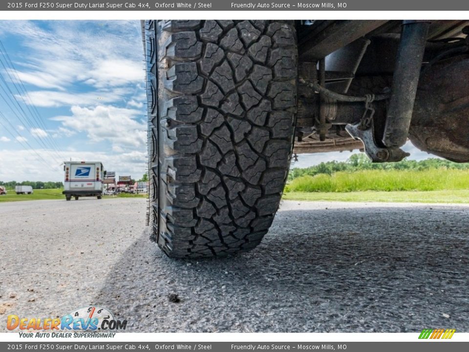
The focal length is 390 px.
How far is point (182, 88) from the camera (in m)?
0.689
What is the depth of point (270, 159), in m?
0.739
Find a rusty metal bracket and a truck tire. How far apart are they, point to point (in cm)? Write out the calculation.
Rusty metal bracket: at (373, 144), depth ≈ 99.8 cm
Truck tire: at (219, 131), depth ≈ 70.8 cm
Offset across the image ≈ 37.9 cm
Depth offset = 99.8 − 70.8 = 29.0 cm
Distance = √(offset across the image² + depth offset²) = √(37.9² + 29.0²) = 47.7 cm
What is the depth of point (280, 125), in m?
0.726
